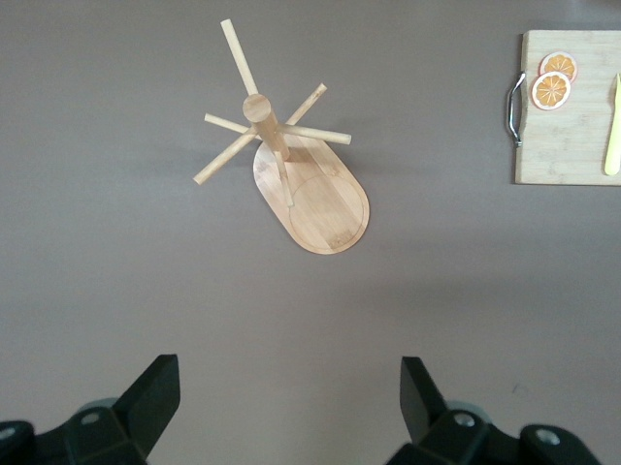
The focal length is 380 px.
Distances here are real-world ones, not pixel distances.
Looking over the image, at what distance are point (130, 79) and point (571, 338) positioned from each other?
2.796 ft

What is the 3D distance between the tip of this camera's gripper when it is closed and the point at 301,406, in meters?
0.53

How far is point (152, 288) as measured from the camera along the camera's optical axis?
0.63m

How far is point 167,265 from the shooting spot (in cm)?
62.4

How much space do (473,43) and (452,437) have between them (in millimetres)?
658

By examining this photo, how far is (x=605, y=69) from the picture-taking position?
1.929 feet

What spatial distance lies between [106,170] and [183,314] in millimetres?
268

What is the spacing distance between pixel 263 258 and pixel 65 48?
0.46 meters

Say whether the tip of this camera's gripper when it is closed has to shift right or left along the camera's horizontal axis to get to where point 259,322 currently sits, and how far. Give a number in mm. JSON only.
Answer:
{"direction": "left", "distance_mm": 80}

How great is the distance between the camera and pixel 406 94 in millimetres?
605

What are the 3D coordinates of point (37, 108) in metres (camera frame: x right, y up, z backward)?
(-0.446, 0.208, -0.602)

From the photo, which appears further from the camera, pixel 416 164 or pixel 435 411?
pixel 416 164

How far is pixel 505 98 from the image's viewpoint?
0.61m

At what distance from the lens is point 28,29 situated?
23.32 inches

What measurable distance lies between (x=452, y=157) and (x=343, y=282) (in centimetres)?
27.3

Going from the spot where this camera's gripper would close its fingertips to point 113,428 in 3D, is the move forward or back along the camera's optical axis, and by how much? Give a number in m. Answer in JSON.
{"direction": "back", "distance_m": 0.064}

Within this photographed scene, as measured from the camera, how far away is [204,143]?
0.61m

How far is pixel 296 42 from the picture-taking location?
1.958 ft

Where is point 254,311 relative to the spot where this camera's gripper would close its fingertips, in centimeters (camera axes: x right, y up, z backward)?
(-8.8, -6.3, -46.7)

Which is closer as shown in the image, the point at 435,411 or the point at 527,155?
the point at 435,411

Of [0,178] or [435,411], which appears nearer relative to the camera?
[435,411]

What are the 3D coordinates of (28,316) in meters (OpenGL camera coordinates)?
(-0.480, -0.134, -0.628)

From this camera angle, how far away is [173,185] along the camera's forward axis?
614 mm

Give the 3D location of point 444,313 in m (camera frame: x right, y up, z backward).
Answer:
(0.222, -0.130, -0.634)

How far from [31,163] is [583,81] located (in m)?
0.90
